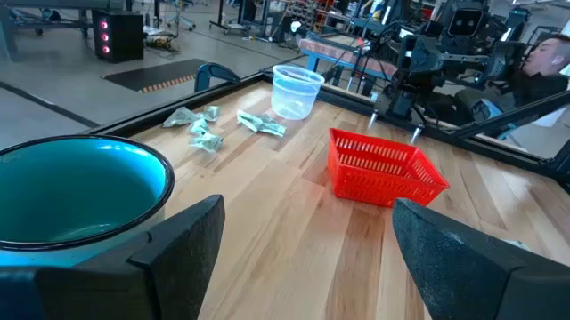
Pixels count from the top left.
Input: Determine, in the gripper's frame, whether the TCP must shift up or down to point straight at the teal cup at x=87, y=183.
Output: down
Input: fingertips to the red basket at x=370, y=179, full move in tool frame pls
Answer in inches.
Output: 3.7 in right, then 3.5 in down, then 9.5 in forward
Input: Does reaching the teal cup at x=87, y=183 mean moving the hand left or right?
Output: left
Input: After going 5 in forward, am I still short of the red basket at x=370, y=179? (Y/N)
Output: Y
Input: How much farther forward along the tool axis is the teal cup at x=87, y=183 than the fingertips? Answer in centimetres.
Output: 11.2 cm
